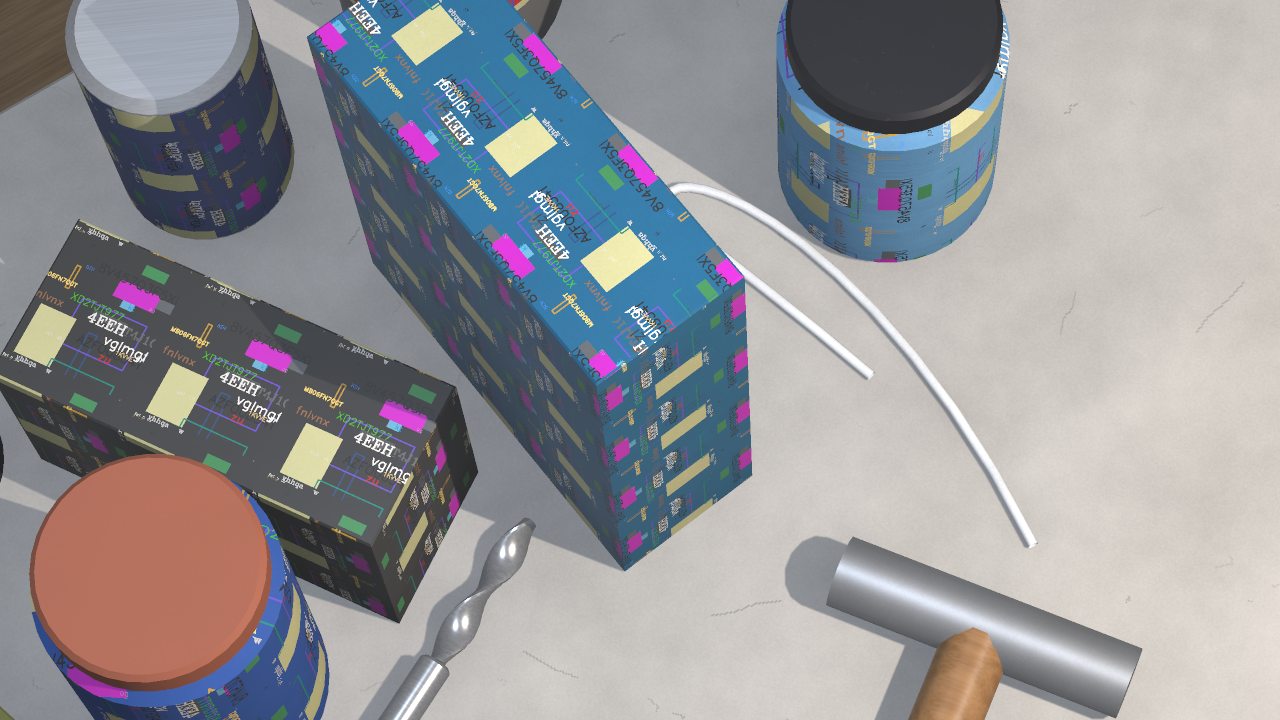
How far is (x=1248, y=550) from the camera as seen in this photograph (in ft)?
4.323

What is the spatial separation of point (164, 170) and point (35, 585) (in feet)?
0.645

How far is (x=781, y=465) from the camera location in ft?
4.385

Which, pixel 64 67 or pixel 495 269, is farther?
pixel 64 67

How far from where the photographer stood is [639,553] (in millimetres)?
1318

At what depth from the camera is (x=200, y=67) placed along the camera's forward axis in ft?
4.159

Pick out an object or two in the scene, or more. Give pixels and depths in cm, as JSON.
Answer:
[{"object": "hammer", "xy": [979, 637], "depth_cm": 128.4}]

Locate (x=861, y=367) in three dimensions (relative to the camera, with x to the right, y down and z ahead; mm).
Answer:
(82, 3, 1344)

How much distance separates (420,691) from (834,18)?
0.280m

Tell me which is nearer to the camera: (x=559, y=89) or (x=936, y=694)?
(x=559, y=89)

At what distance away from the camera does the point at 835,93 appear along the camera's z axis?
4.091 ft

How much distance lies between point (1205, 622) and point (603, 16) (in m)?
0.328

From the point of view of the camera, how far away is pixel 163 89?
1.265m

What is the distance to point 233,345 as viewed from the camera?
126.2 cm

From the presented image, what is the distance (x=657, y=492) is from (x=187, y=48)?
0.226 meters

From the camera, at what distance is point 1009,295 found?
53.39 inches

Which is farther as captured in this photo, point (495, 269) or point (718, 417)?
point (718, 417)

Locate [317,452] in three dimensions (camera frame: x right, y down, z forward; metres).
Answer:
(-0.110, 0.032, 1.247)
